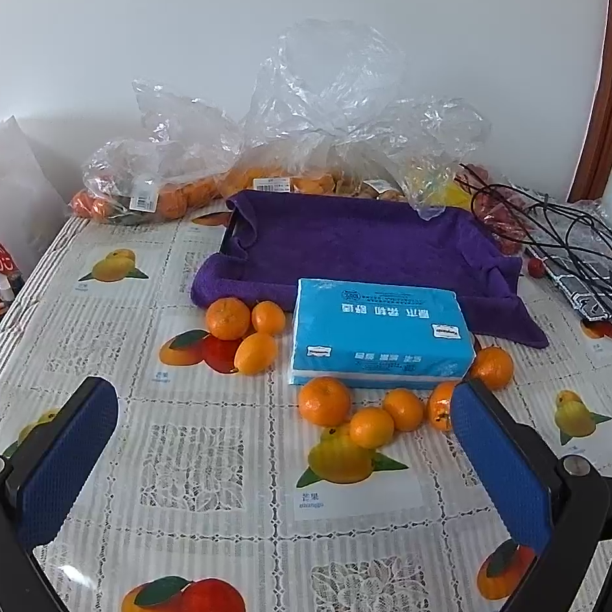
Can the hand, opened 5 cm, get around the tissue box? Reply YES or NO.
NO.
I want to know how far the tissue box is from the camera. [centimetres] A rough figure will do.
32 cm.
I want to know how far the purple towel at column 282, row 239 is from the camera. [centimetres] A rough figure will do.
52 cm.
